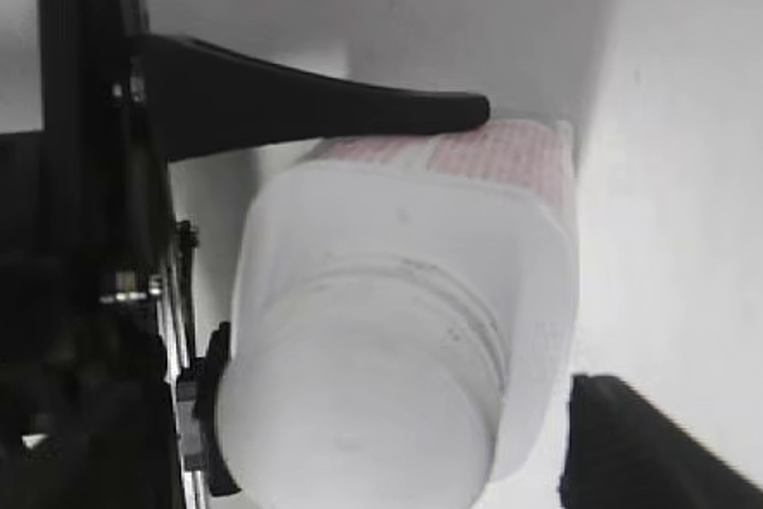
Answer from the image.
If someone behind the camera can't find the bottle near (504, 225), should I say check to the right or left of the cap near (354, 423)?
A: right
B: left
A: right
Drag the bottle near (504, 225) horizontally toward the nearest side edge of the frame. Which of its sides is at the front, left or right?
A: right
B: left
A: right
